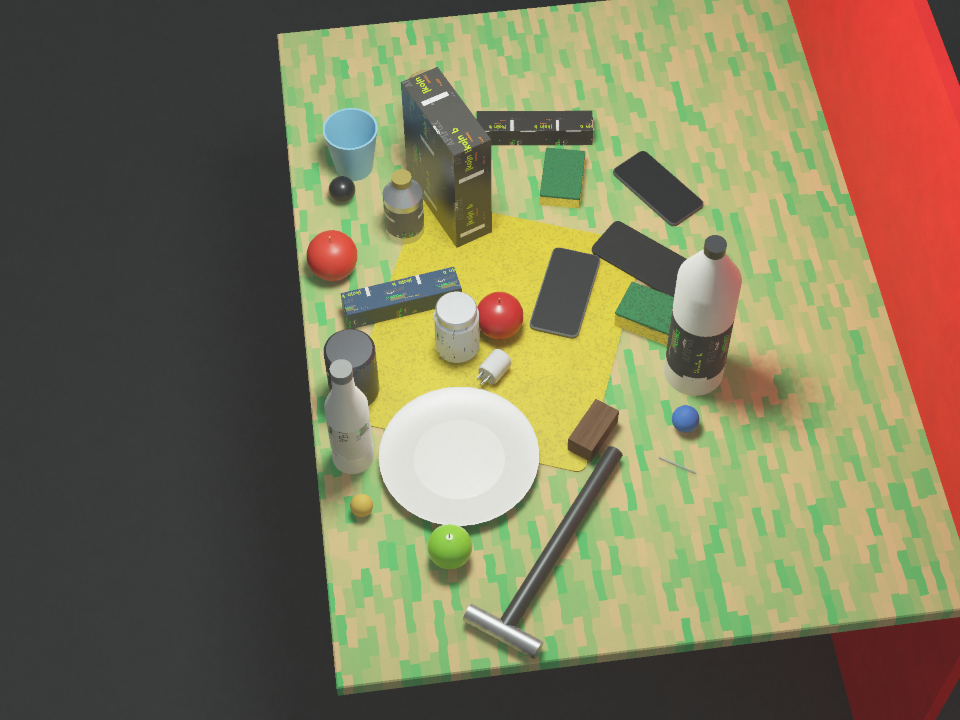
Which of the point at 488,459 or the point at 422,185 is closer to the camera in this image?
the point at 488,459

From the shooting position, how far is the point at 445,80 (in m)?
2.561

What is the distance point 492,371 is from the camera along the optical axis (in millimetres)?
2502

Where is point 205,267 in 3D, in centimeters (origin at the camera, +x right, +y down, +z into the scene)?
(-58.1, -19.6, 363.0)

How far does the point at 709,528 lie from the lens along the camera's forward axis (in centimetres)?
239.9

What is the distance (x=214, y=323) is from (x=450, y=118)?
1182mm

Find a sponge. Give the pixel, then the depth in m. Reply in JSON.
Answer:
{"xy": [562, 178], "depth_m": 2.710}

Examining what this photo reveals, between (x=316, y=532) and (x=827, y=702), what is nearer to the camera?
(x=827, y=702)

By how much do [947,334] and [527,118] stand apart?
790 mm

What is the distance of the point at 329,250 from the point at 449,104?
11.18 inches

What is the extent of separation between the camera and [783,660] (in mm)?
3130

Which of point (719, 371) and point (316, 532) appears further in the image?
point (316, 532)

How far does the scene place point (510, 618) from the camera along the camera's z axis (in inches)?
90.49

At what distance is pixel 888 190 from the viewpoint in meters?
2.522

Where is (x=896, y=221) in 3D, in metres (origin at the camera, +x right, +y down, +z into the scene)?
(0.608, -0.202, 2.502)

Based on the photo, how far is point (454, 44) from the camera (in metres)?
2.908

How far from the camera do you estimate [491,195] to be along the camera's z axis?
260.7cm

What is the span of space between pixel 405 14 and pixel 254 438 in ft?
3.896
